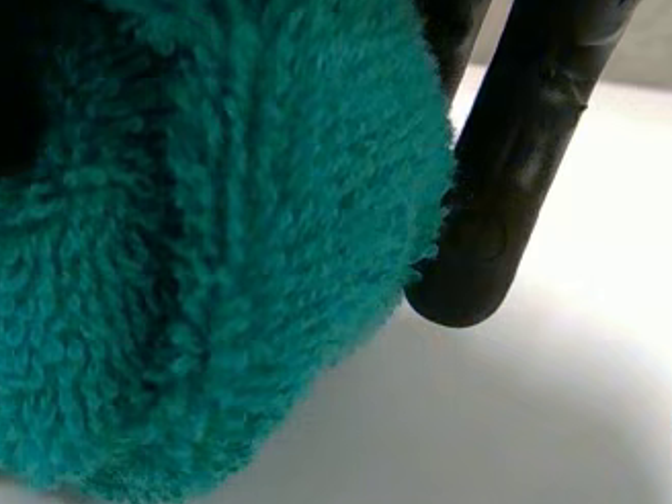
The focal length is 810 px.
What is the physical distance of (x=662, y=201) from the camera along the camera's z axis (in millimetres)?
297

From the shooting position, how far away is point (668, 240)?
258 mm

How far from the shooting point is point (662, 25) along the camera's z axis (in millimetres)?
574

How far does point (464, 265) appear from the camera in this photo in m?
0.124

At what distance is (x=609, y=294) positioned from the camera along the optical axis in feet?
0.694

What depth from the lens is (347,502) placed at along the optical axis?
12.3cm

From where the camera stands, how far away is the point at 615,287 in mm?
216

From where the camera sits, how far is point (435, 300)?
0.127 meters

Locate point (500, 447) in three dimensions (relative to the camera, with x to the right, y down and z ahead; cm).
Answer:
(2.8, 3.4, 14.3)

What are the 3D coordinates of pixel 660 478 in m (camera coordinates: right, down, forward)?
(0.053, 0.038, 0.140)
